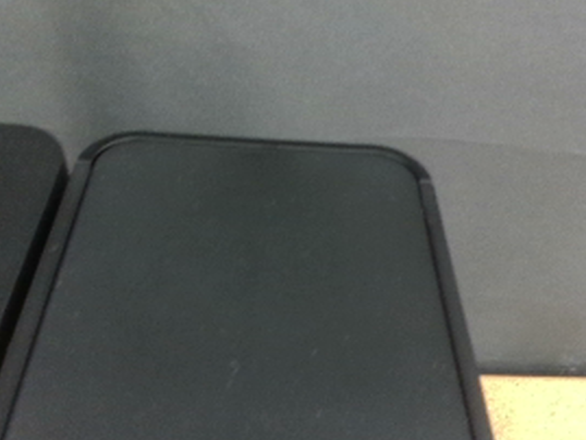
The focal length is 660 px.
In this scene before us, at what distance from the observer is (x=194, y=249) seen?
0.648 feet

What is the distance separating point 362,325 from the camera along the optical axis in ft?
0.599

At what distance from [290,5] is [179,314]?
222 mm

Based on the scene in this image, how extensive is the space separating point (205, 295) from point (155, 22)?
0.689 feet

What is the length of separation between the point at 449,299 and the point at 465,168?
0.262 metres

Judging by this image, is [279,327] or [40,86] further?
[40,86]

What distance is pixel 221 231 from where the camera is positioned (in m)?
0.203

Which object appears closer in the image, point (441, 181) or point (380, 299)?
point (380, 299)

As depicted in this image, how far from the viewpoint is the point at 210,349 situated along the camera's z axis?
0.173 m

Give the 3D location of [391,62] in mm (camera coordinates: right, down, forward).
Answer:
(57, -92, 387)

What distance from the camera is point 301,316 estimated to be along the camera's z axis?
0.183 metres

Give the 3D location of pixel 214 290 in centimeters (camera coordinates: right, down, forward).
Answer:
(-2.2, 2.0, 18.7)

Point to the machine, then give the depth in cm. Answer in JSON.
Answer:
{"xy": [238, 327], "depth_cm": 17.9}

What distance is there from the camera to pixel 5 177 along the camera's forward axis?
21.2 centimetres

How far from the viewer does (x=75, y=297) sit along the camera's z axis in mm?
182

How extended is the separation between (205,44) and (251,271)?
199 millimetres

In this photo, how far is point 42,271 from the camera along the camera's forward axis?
0.187 meters

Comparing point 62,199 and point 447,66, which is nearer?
point 62,199
